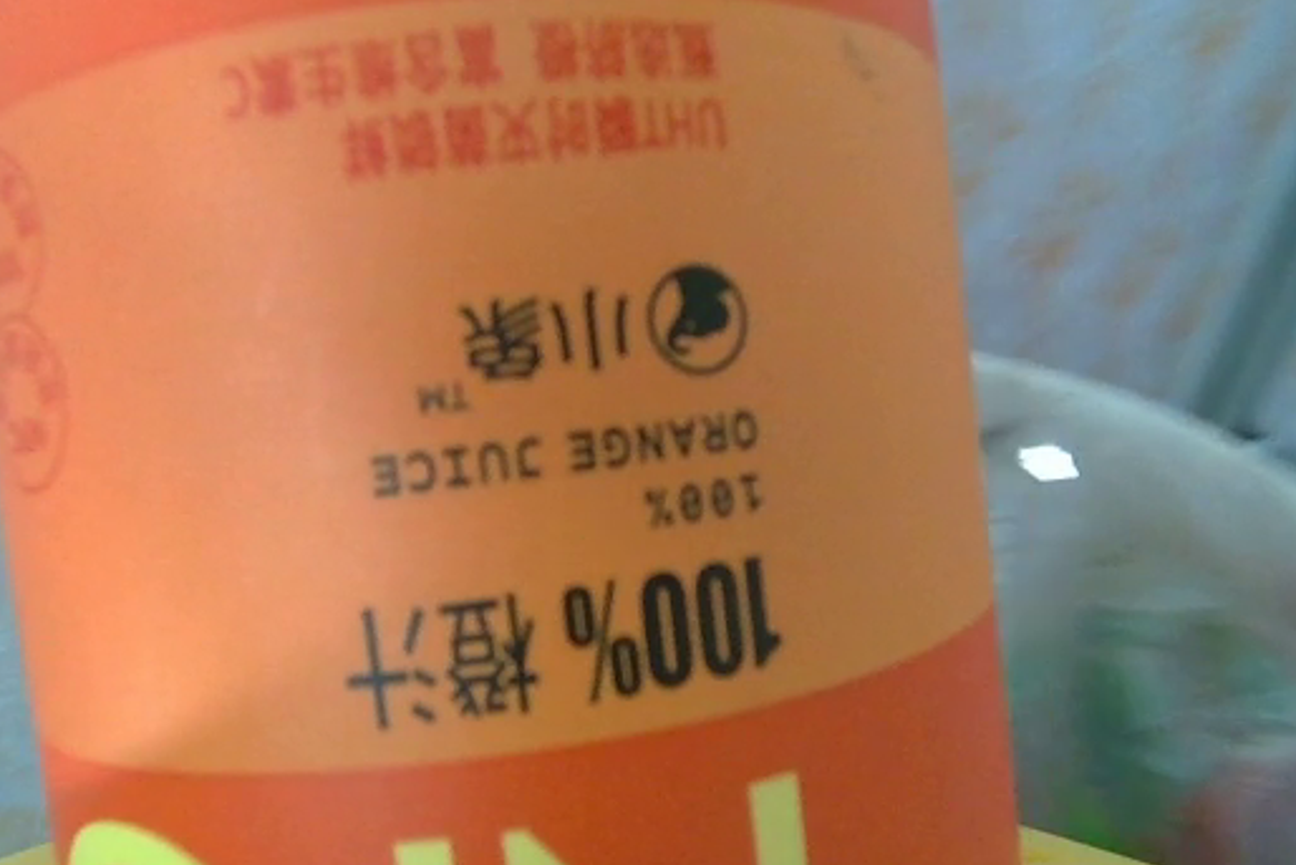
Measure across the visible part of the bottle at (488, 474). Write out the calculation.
Real size ~ 5.9 cm
Opposite edges: (5, 525), (973, 423)
Size in the image = sqrt((973 - 5)**2 + (525 - 423)**2) = 973 px
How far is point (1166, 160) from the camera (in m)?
0.416
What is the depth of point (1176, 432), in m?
0.252
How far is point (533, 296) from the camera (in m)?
0.049
